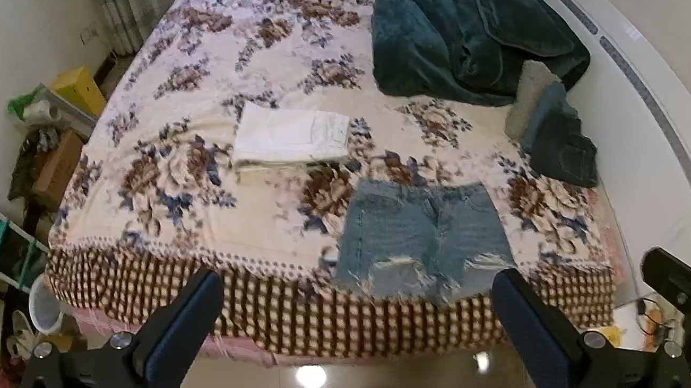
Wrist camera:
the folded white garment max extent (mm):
346
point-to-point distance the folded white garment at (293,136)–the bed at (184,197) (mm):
375
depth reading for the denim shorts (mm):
815
